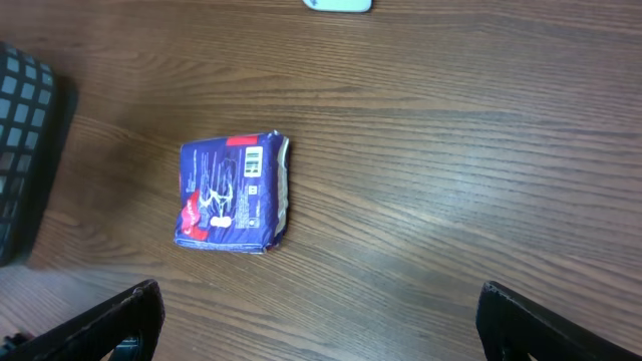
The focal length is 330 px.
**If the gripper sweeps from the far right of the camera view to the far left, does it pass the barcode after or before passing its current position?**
After.

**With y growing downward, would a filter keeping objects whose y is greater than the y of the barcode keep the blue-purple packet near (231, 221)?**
Yes.

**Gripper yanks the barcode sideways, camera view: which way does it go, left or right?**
Right.

